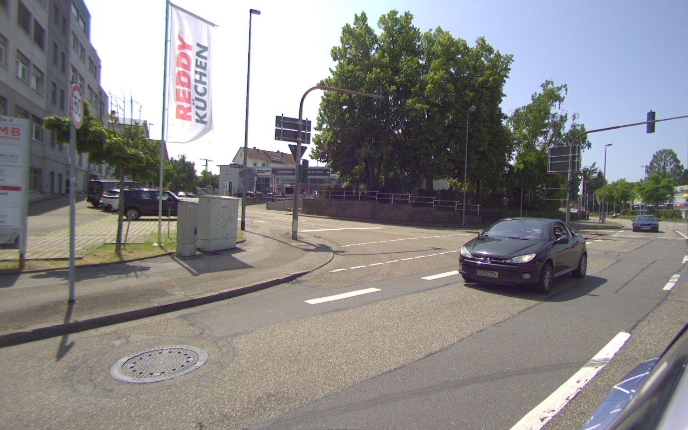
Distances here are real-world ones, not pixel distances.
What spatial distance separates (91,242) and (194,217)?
11.9ft

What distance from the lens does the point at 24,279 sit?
6.18 meters

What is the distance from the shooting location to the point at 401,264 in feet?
31.5

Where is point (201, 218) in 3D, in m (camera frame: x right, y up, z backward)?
(-3.99, -0.20, -10.29)

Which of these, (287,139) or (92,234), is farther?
(287,139)

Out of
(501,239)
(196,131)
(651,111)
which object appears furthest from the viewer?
(651,111)

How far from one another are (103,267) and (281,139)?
26.9 feet

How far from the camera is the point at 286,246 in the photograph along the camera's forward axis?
12.3 metres

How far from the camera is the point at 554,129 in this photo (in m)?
38.4

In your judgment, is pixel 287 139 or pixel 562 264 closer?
pixel 562 264

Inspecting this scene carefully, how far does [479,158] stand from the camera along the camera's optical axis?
33632mm

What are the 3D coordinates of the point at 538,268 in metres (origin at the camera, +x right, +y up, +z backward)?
(3.60, -1.00, -6.43)

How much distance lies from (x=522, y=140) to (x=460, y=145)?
40.4ft

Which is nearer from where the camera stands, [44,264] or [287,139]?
[44,264]

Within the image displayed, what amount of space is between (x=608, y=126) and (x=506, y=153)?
14460 mm

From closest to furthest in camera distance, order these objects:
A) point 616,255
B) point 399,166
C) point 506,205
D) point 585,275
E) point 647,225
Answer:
point 585,275 → point 616,255 → point 647,225 → point 506,205 → point 399,166

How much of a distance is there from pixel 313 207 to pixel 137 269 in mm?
30583

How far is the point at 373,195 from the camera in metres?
38.3

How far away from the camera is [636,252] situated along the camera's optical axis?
1330cm

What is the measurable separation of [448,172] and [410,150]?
14.1 feet

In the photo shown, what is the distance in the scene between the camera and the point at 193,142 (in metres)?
11.3

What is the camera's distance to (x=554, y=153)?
23130 mm

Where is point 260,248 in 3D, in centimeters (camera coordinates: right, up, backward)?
(-248, -115, -1116)
